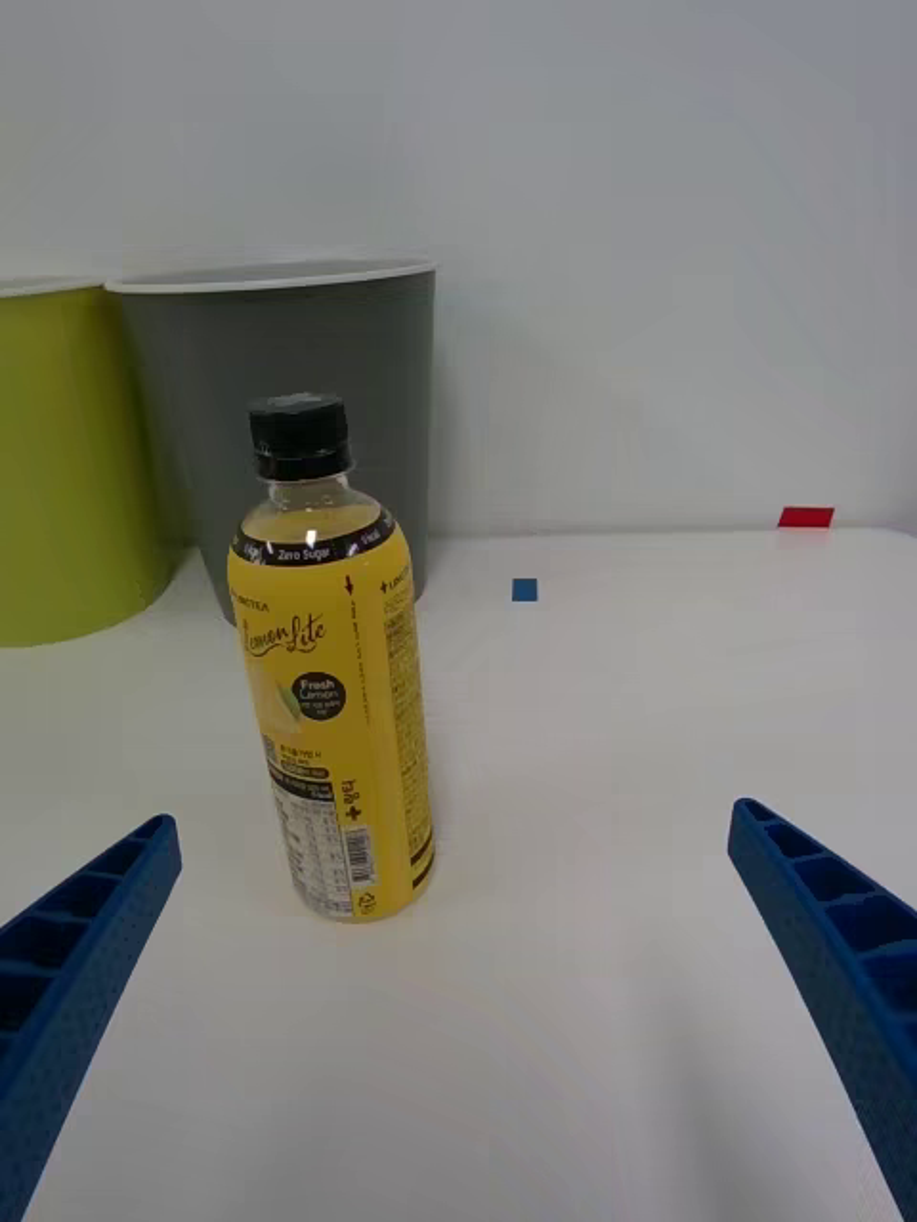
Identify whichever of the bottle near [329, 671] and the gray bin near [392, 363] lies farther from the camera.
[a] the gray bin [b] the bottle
[a] the gray bin
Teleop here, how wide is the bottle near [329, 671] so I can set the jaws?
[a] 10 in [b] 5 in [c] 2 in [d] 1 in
[c] 2 in
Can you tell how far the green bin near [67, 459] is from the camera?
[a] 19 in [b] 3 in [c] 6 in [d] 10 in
[a] 19 in
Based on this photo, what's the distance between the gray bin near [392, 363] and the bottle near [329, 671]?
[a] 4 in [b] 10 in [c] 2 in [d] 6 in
[b] 10 in
